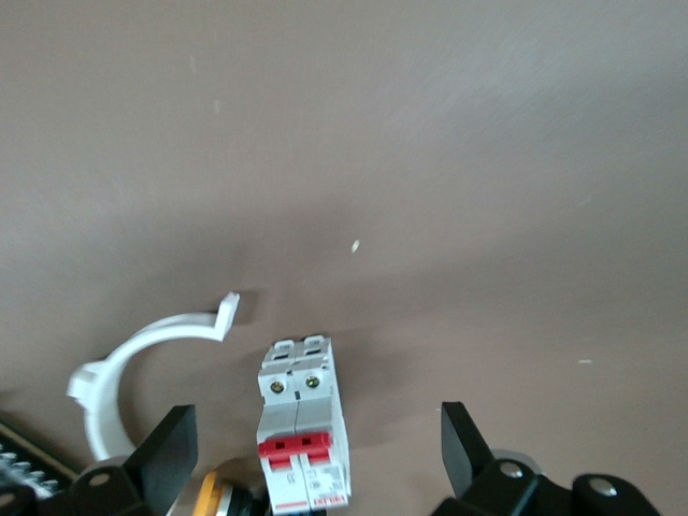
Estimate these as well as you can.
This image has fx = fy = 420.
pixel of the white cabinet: white cabinet not found
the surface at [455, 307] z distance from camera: 0.243 m
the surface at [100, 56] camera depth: 0.209 m
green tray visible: 0
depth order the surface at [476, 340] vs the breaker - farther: the surface at [476, 340]
